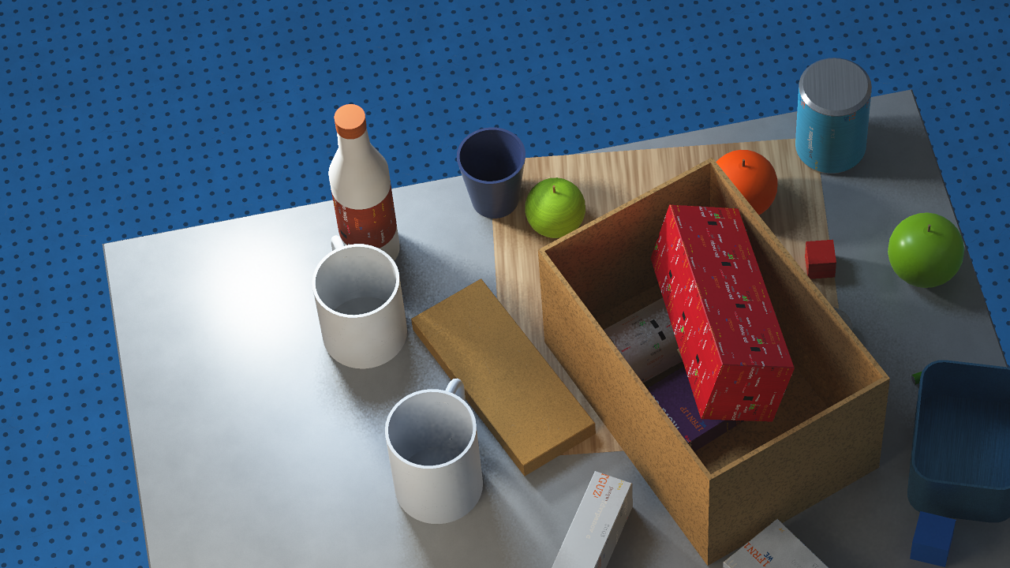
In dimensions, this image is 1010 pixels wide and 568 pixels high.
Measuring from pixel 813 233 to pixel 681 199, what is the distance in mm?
196

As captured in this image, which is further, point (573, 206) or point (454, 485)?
point (573, 206)

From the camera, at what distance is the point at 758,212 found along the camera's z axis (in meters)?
2.926

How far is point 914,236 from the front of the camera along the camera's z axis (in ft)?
9.359

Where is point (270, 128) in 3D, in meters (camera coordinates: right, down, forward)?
(-0.327, -0.216, 3.978)

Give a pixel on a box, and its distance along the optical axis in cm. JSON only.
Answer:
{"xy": [721, 314], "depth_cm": 265.5}

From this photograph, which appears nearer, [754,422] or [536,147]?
[754,422]

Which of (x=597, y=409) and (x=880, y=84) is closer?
(x=597, y=409)

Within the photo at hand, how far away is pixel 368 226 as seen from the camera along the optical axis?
2.873m

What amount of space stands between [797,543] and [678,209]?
13.40 inches

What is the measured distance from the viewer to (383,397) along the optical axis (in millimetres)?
2861

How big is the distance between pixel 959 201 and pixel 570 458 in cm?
121.1

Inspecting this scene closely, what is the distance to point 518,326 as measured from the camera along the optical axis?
2.899m

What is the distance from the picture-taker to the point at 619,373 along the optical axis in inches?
106.08

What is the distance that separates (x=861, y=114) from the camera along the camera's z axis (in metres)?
2.906

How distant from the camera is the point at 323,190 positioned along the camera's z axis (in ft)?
12.850

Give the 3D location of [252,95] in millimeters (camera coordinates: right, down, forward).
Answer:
(-356, -265, 4011)

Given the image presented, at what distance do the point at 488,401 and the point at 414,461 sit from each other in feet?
0.306
